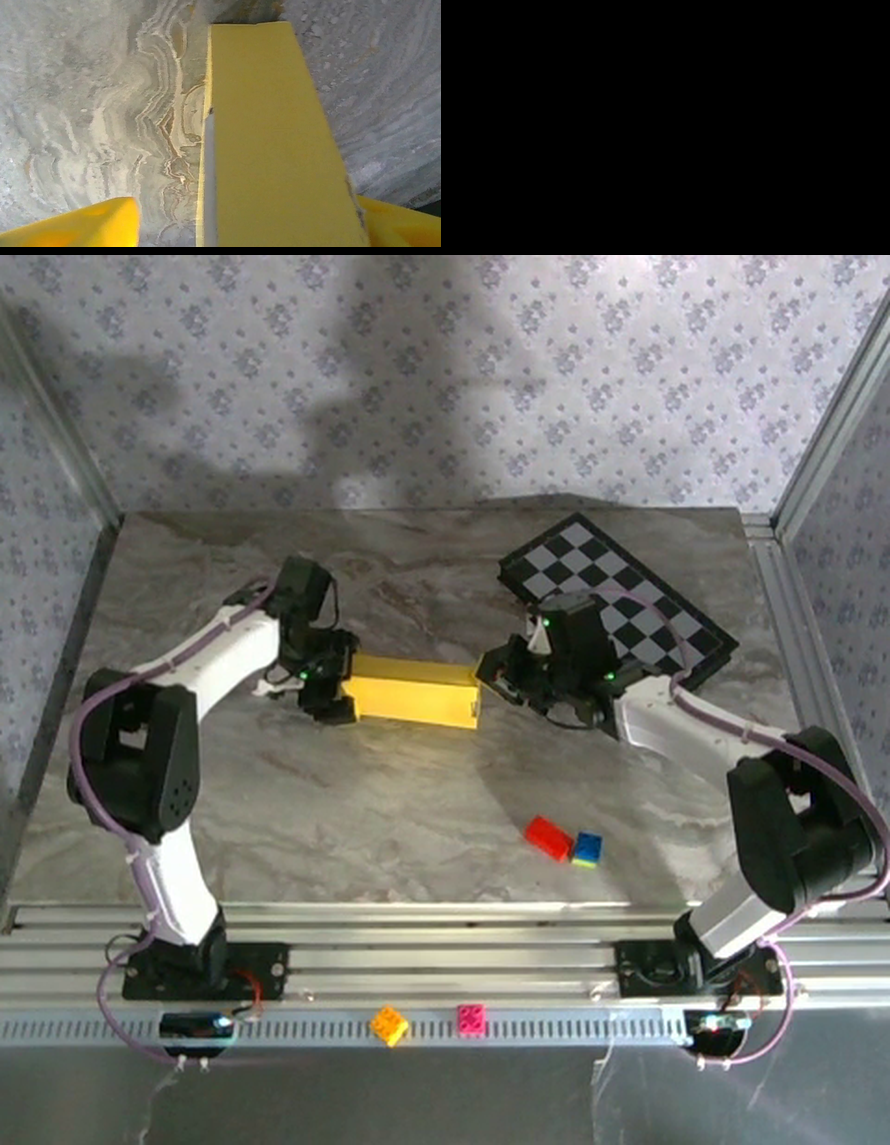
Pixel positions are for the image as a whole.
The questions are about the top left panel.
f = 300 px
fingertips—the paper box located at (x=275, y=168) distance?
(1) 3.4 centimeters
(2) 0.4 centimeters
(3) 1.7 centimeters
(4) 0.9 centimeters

(1)

